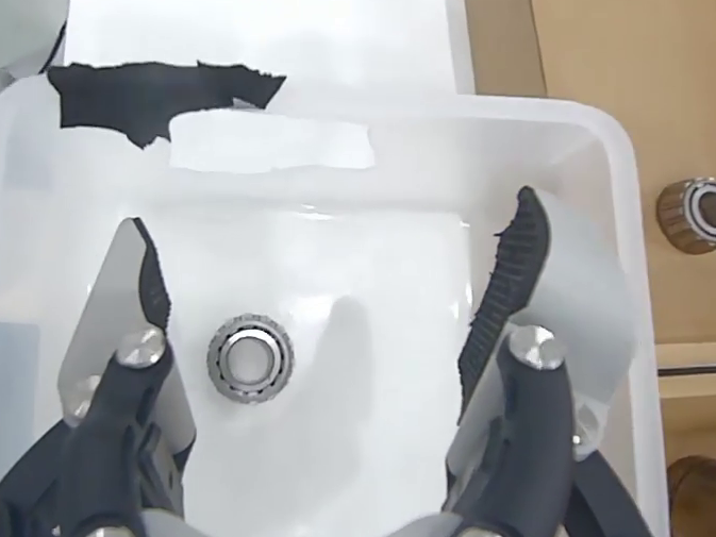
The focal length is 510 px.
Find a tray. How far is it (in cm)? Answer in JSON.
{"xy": [399, 106], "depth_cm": 15.9}
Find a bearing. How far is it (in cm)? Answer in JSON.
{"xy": [248, 359], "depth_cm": 21.8}
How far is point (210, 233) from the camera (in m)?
0.239
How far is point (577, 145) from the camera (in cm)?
17.0
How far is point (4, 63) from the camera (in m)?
0.517
